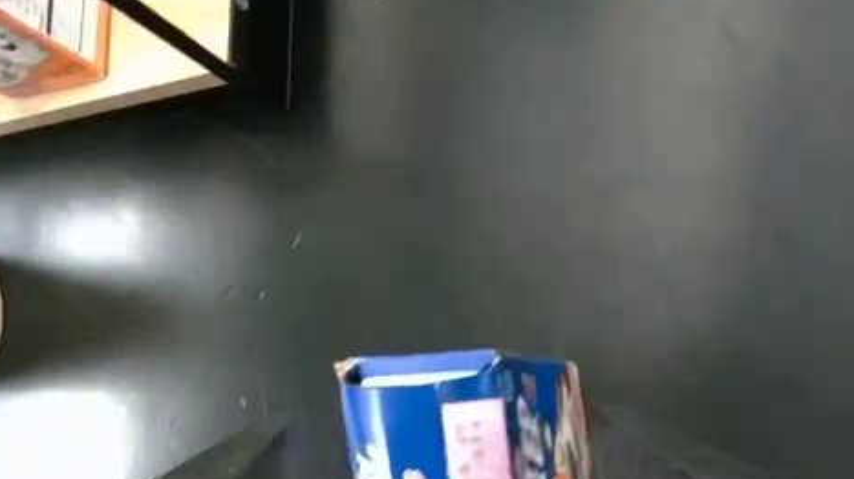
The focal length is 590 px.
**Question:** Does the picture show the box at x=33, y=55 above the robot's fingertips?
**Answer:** Yes.

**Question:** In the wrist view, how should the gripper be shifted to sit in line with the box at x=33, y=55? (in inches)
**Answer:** About 6.9 in to the left and 3.2 in up.

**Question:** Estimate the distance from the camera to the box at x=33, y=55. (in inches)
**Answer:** About 10.5 in from the camera.

